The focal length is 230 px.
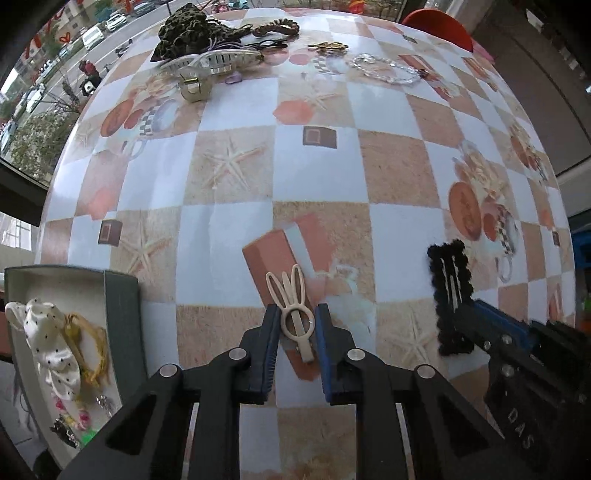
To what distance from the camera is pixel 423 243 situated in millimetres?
145

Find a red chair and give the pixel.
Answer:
(436, 26)

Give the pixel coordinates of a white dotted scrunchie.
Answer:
(48, 332)

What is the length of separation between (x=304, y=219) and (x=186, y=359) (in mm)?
119

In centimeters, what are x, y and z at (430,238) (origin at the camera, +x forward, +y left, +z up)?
(14.6, -9.7, 1.0)

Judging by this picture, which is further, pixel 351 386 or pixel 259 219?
pixel 259 219

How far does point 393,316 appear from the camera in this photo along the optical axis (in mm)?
135

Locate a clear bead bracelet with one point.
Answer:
[384,70]

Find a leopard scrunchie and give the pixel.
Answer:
(184, 29)

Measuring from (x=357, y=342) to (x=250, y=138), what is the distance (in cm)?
16.0

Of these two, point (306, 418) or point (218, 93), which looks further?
point (218, 93)

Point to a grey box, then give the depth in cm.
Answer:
(122, 314), 10.4 cm

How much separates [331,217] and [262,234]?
0.045 m

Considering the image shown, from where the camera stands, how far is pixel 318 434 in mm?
118

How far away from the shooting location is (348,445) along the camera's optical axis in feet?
0.382

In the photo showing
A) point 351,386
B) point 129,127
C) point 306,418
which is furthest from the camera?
point 129,127

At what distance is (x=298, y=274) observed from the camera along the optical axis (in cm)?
13.6

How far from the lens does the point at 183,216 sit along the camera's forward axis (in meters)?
0.139

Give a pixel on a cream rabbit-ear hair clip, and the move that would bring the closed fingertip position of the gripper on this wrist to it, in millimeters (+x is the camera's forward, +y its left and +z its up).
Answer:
[305,347], offset (-7, -5, -20)

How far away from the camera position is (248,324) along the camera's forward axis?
13.0cm

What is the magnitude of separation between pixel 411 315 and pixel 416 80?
25.4cm

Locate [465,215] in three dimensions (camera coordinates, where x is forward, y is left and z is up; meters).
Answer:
(0.152, -0.140, 0.031)

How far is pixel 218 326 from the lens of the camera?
0.129m
